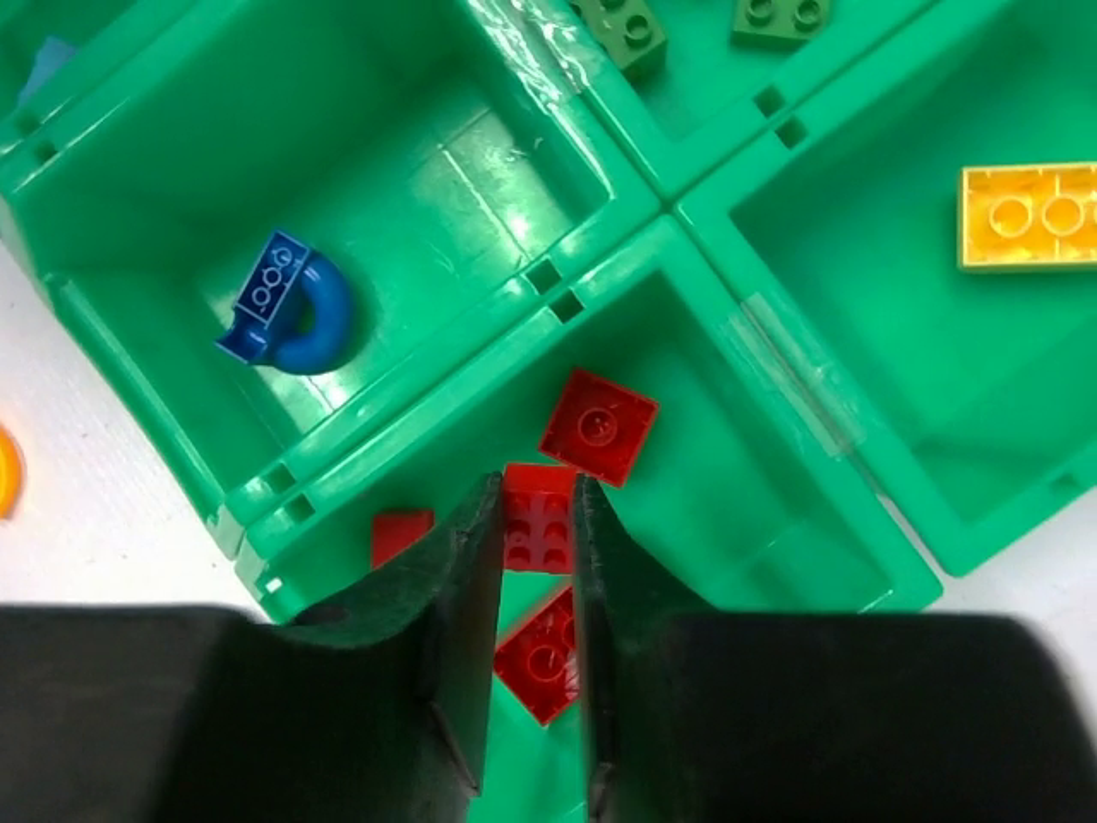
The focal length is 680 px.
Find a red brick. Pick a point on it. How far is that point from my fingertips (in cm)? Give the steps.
Where the fingertips would meet: pixel (537, 492), depth ≈ 14.9 cm
Red brick: pixel (535, 520), depth ≈ 14.8 cm
Ahead = object depth - fingertip depth = 14.8 - 14.9 = -0.1 cm
Right of the fingertips ≈ 0.0 cm
Down from the fingertips ≈ 0.6 cm
Straight-line distance = √(ahead² + right² + down²) = √((-0.1)² + 0.0² + 0.6²) = 0.6 cm
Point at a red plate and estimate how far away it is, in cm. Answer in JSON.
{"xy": [545, 659], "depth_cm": 23.3}
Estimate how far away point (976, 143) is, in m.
0.236
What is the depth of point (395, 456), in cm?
17.7
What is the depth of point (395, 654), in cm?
6.4
